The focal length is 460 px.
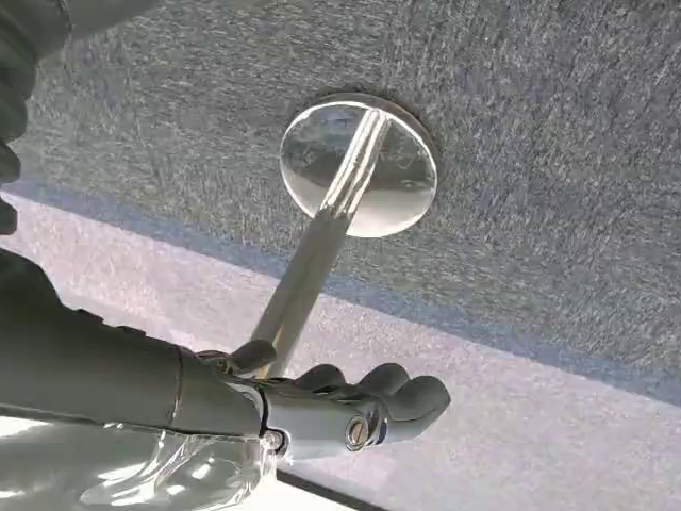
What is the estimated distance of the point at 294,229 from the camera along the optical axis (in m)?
0.921

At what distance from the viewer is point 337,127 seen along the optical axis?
0.683 m

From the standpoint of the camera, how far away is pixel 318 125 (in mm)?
691

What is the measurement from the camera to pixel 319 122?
69.0 cm

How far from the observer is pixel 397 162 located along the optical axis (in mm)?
699

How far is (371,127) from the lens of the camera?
2.148 feet
